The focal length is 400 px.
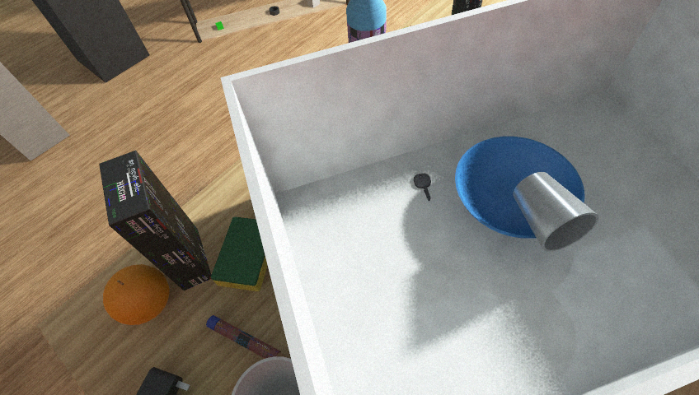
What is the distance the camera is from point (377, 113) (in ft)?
1.786

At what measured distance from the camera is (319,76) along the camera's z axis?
462mm

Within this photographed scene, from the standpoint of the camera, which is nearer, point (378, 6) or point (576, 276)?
point (576, 276)

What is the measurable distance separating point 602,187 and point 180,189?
4.113 ft

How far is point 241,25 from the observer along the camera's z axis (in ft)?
6.208

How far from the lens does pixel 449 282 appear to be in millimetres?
518

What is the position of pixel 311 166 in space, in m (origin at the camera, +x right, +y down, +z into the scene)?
(-0.054, -0.045, 0.587)

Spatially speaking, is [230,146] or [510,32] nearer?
[510,32]

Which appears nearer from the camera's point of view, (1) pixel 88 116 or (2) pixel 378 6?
(2) pixel 378 6

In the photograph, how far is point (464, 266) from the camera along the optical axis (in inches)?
20.81

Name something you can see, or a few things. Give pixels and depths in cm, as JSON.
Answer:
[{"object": "marker", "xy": [242, 338], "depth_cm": 48.3}, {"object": "box", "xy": [152, 220], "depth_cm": 40.8}, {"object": "bowl", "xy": [499, 178], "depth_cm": 59.5}, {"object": "key", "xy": [423, 183], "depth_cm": 59.9}]

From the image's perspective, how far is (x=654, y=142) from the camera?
2.030ft

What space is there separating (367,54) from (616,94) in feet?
1.544

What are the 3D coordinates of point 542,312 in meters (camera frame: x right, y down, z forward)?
(0.234, 0.139, 0.490)

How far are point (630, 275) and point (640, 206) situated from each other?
0.112 meters

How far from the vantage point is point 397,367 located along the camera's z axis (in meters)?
0.466

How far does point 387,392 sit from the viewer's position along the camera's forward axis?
453 millimetres

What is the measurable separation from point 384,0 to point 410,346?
1.853 m
